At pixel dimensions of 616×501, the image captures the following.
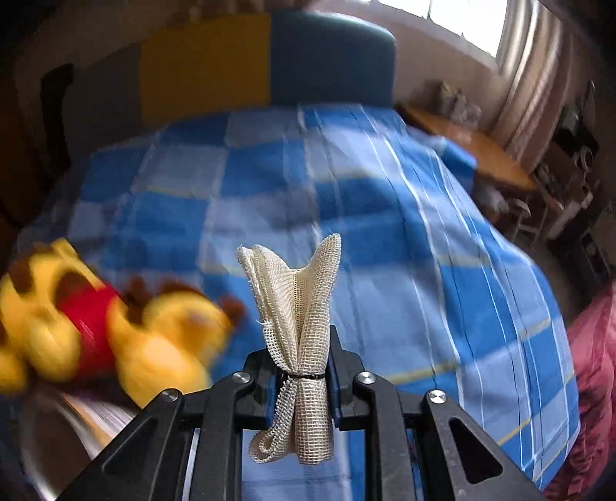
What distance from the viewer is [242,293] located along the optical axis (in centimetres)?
29.0

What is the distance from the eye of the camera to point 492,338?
0.887ft

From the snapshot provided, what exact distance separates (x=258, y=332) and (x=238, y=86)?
24.06 inches

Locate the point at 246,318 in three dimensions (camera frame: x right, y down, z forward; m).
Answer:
(-0.067, 0.059, 0.273)

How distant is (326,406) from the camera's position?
75 millimetres

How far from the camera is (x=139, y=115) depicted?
45.8 centimetres

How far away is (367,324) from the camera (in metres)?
0.280

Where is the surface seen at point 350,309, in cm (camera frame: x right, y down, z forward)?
(6.0, 5.1, 28.9)

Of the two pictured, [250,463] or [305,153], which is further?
[305,153]

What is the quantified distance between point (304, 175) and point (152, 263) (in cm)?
28.3

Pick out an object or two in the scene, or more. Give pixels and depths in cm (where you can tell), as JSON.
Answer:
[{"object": "red shirt", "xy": [94, 324]}, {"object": "cream mesh cloth", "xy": [295, 308]}, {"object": "blue checked cloth", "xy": [385, 247], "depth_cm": 33.1}]

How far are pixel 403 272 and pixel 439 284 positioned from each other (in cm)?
6.0

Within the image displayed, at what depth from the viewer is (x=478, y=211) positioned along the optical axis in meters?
0.462

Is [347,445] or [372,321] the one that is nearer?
[347,445]

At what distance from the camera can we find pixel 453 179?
48.8 centimetres

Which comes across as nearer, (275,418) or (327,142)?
(275,418)

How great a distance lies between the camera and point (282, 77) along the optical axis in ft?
1.576

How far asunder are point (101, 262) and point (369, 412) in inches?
16.09
